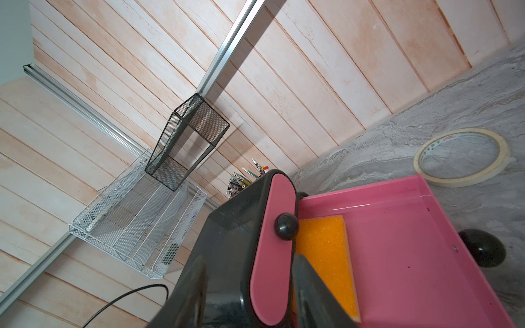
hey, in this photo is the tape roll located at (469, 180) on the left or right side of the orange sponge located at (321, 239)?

right

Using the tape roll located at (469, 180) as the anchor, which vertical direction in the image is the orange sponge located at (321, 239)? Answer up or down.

down

